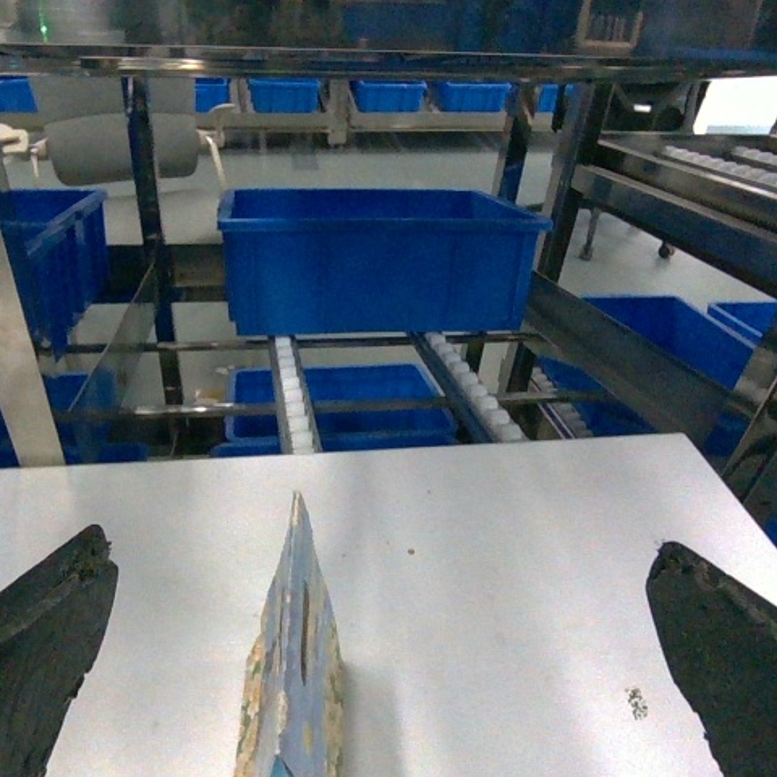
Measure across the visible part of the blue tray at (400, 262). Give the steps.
Actual size ≈ 43.6 cm
Edge pixels: (225, 262), (531, 262)
Size in the image = 531 - 225 = 306 px
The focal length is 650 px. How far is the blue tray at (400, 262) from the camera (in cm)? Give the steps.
Distance from the camera = focal length × actual size / size in the image = 650 × 43.6 / 306 = 92.6 cm
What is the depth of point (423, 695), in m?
0.377
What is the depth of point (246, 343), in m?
1.022
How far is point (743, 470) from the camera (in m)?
0.643
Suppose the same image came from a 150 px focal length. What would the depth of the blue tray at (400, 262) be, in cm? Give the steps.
Distance from the camera = focal length × actual size / size in the image = 150 × 43.6 / 306 = 21.4 cm
